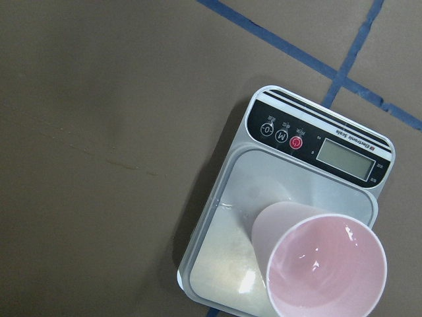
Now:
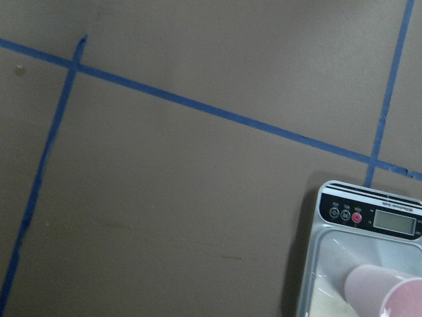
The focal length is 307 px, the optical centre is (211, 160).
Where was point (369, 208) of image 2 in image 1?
[316, 134]
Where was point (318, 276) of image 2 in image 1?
[222, 204]
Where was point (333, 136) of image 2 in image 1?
[294, 31]
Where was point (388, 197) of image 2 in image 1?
[345, 125]
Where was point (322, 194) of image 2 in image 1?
[256, 101]
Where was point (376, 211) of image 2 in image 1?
[326, 139]
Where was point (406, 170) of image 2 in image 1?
[381, 100]
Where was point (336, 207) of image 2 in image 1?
[272, 122]
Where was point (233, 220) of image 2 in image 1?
[133, 114]
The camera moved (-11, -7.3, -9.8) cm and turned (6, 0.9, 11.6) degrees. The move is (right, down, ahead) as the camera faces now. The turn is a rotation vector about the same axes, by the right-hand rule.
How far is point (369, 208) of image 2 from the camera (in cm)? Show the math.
Same point in image 1: (316, 134)
Lens distortion: small
Corrected for the turn = (316, 134) rotated by (-6, -0.9, -11.6) degrees = (306, 146)
Disparity in x = 306 - 369 = -63 px
Pixels from centre = 306 - 211 = 95 px
Depth = (focal length * move right - pixels from centre * move ahead) / disparity = (307 * (-11) - 95 * (-9.8)) / (-63) = (-3377 - (-931)) / (-63) = -2446 / (-63) = 38.8 cm
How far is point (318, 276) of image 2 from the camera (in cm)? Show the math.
Same point in image 1: (222, 204)
Lens distortion: small
Corrected for the turn = (222, 204) rotated by (-6, -0.9, -11.6) degrees = (229, 234)
Disparity in x = 229 - 318 = -89 px
Pixels from centre = 229 - 211 = 18 px
Depth = (focal length * move right - pixels from centre * move ahead) / disparity = (307 * (-11) - 18 * (-9.8)) / (-89) = (-3377 - (-176.4)) / (-89) = -3200.6 / (-89) = 36.0 cm
